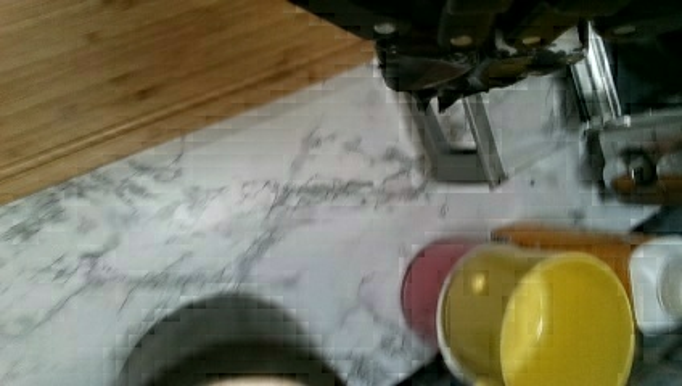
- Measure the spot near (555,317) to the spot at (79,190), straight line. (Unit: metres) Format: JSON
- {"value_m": 0.37}
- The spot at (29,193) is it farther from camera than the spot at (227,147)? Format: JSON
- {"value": false}
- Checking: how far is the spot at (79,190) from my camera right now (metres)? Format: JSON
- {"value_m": 0.38}
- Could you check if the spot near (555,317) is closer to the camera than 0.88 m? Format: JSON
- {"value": true}
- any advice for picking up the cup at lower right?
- grip gently, avoid crushing it
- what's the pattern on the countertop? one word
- marble
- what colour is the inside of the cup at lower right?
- bright yellow
